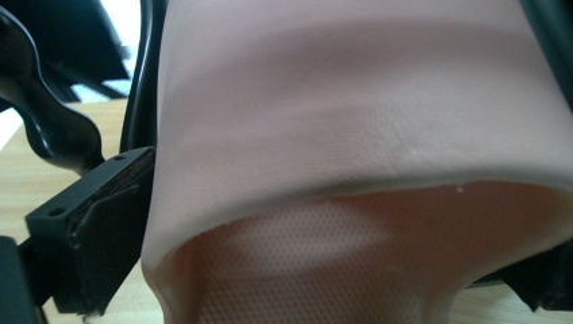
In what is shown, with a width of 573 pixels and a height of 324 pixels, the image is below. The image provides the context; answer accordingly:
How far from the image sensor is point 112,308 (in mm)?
218

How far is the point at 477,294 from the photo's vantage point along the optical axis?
20.8 centimetres

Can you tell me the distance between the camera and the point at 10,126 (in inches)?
13.92

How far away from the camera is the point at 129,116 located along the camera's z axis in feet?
0.49

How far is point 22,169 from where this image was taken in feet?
1.02

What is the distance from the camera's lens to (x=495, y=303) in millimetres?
204

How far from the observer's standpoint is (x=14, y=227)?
26.8cm
